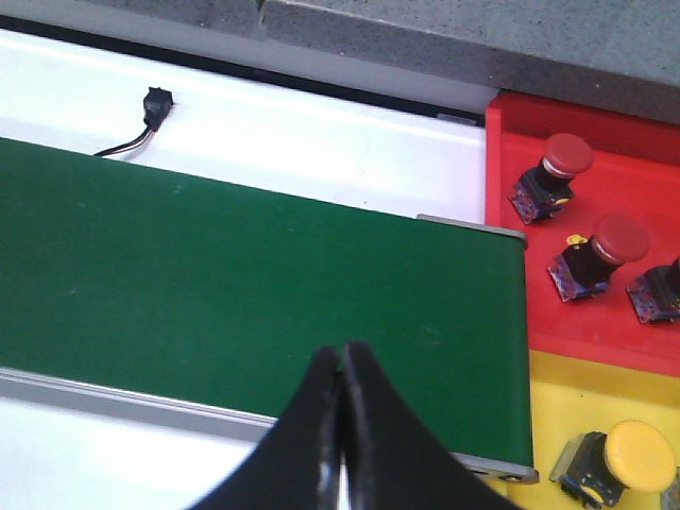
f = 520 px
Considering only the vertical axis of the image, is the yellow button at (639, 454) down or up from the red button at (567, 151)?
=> Down
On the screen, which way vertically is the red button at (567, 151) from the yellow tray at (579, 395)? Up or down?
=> Up
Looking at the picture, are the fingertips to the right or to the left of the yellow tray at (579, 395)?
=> Left
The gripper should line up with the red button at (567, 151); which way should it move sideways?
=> Right
